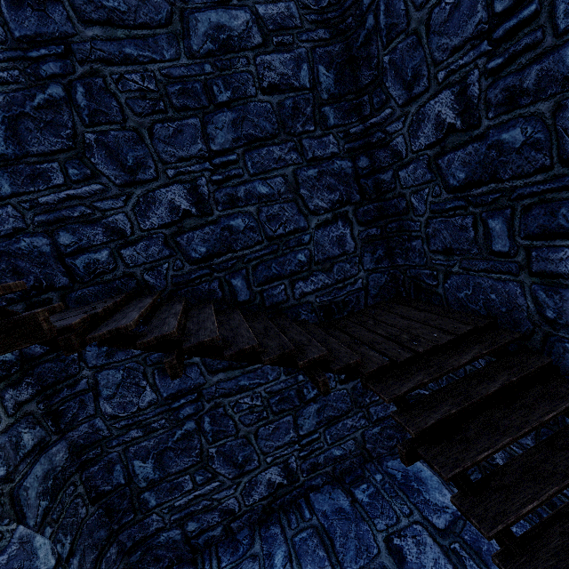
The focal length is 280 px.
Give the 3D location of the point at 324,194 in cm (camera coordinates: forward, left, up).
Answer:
(481, -68, 153)

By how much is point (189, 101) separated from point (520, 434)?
545 centimetres

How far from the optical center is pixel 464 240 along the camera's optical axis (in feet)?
12.4

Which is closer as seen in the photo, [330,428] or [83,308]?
[83,308]

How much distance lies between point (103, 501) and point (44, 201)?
447 cm

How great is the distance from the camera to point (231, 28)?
4.11 metres

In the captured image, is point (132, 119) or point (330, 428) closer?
point (132, 119)

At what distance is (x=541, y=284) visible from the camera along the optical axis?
10.1 ft

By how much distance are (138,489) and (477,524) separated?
475cm

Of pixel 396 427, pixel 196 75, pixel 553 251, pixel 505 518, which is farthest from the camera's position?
pixel 396 427

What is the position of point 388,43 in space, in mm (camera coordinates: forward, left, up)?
(3904, -1434, 3313)

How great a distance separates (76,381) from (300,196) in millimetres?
4386

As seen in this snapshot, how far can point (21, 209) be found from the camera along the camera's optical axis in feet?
12.1

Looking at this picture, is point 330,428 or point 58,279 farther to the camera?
point 330,428

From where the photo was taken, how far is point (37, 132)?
3.64m

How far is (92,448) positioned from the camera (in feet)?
14.0

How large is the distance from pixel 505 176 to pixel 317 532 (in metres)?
5.90

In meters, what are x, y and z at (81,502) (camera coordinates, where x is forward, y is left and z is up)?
(4.05, 2.89, -3.10)

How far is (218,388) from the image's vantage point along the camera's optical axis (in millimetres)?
4719

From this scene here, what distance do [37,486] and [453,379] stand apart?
20.0 feet

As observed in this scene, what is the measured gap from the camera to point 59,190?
149 inches

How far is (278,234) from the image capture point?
184 inches

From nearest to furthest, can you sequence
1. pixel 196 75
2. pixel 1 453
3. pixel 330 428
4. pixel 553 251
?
pixel 553 251 < pixel 1 453 < pixel 196 75 < pixel 330 428
